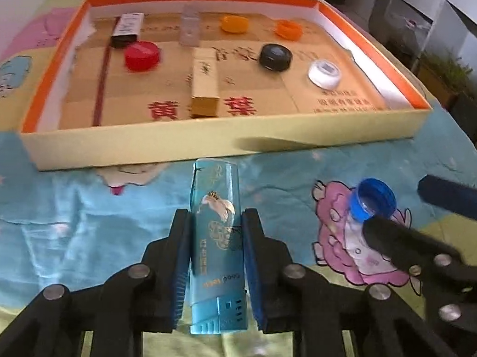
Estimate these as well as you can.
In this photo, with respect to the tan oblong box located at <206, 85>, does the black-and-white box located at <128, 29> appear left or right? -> left
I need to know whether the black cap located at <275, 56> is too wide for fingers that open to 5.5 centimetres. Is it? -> no
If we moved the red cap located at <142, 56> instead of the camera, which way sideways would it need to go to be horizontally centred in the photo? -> right
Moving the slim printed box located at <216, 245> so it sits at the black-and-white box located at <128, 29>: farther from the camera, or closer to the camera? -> farther
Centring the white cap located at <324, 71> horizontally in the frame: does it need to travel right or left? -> left
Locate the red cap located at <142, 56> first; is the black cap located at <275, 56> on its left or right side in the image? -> right
